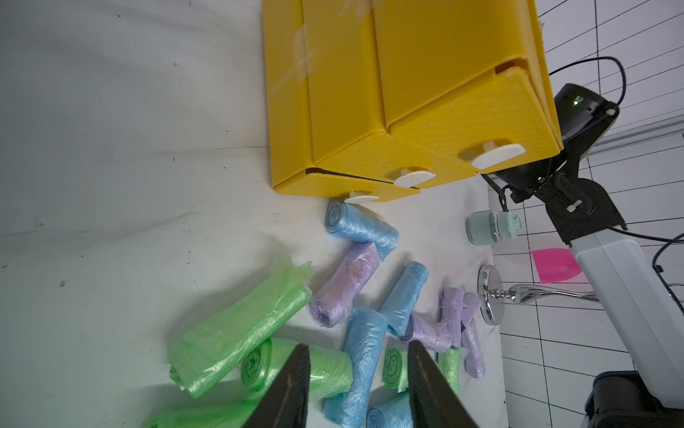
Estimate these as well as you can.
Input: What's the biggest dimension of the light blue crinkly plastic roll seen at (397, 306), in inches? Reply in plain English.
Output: Tip to tip, the light blue crinkly plastic roll seen at (397, 306) measures about 4 in.
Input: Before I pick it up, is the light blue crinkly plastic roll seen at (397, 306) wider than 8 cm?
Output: No
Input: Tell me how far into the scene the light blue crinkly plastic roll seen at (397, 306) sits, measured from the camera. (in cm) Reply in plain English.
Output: The range from the camera to the light blue crinkly plastic roll seen at (397, 306) is 33 cm.
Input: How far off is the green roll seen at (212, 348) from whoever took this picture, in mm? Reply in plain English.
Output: The z-distance from the camera to the green roll seen at (212, 348) is 166 mm.
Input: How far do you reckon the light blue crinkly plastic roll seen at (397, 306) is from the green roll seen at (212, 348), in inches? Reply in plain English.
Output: The straight-line distance between the light blue crinkly plastic roll seen at (397, 306) and the green roll seen at (212, 348) is 9 in.
